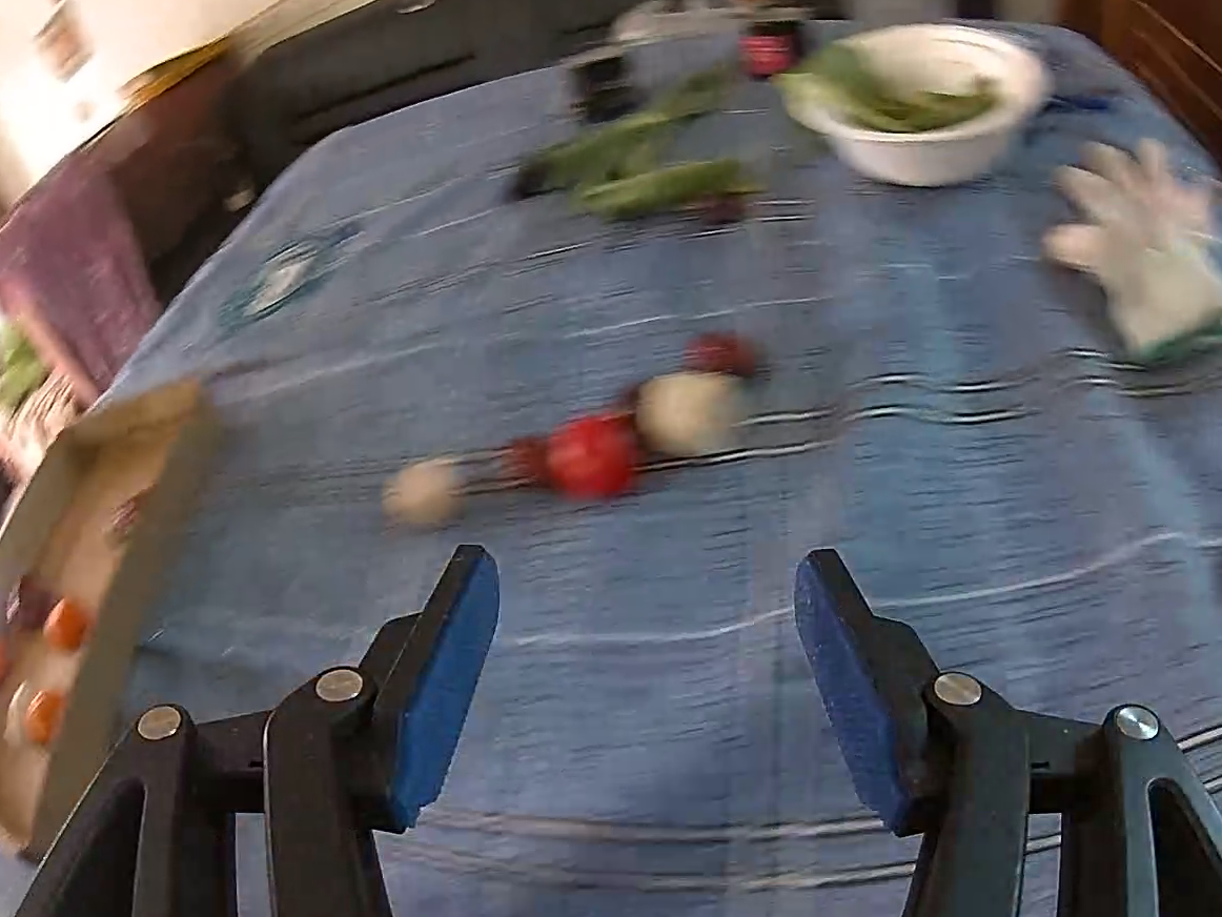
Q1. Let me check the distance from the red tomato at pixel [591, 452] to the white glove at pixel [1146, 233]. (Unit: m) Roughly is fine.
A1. ~0.27m

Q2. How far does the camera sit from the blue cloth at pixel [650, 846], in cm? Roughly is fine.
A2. ~15cm

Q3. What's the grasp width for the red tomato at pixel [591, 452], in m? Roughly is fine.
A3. ~0.03m

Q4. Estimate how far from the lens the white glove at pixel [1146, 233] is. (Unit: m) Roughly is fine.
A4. ~0.23m

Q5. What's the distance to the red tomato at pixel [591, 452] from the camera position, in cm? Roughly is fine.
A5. ~24cm

